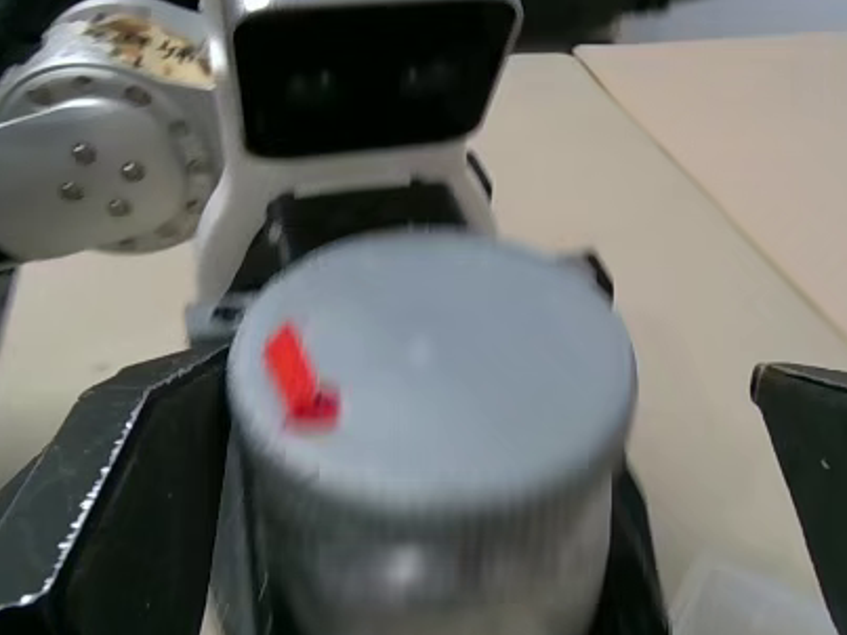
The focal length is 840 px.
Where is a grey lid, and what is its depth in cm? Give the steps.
Pixel: (480, 364)
Endpoints: (230, 385), (633, 369)
Span in pixels = √((633 - 230)² + (385 - 369)²) = 403 px
True span ≈ 4.4 cm
Depth = focal length × true span / span in pixels = 840 × 4.4 / 403 = 9.2 cm
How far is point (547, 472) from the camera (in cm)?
7.8
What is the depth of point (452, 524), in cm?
7.7
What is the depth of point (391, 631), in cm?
8.5
